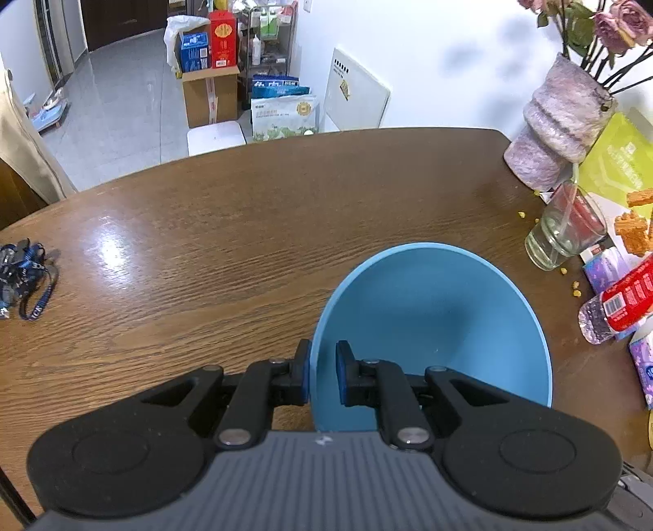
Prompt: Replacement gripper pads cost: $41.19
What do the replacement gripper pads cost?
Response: $41.19

Prompt: closer one? the spot at pixel (371, 80) / the spot at pixel (499, 224)
Response: the spot at pixel (499, 224)

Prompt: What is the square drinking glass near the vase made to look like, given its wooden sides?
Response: It's a round, clear glass, not wooden.

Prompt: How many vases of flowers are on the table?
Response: There is one vase of flowers.

Prompt: The spot at pixel (141, 284) is how far from the camera (inches)?
Response: 10.0 inches

Prompt: what depth is the mottled pink vase at (555, 123) at
Give it in inches.
Response: 12.9 inches

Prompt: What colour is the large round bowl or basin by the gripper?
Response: It is blue.

Prompt: Verify: the spot at pixel (394, 168) has smaller depth from the camera than the brown wood-grain table at (253, 229). (yes/no)
Response: no

